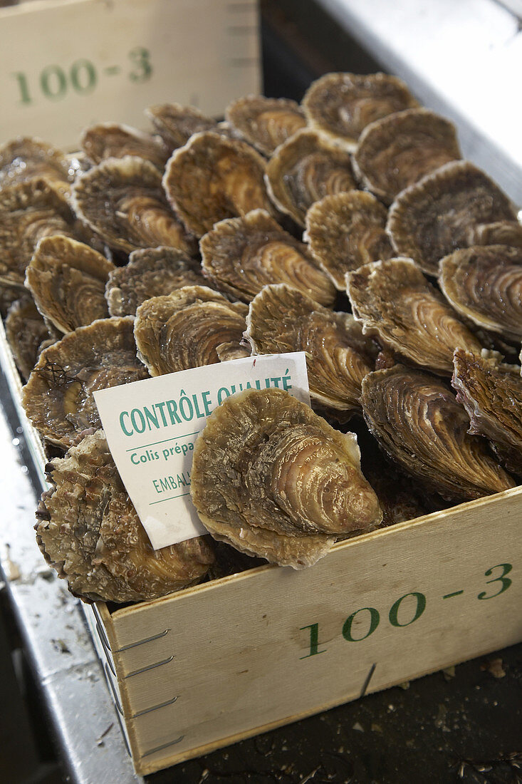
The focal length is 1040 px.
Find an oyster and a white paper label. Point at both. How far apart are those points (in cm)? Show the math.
Oyster: pixel (278, 480), depth ≈ 42.0 cm
White paper label: pixel (174, 431), depth ≈ 43.1 cm
Gap in the image plane ≈ 4.7 cm
Depth gap = 43.1 − 42.0 = 1.1 cm
Straight-line distance = √(gap in the image plane² + depth gap²) = √(4.7² + 1.1²) = 4.8 cm
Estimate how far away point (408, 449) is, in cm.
44.3
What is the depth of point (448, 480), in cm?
44.2
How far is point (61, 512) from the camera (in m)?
0.422
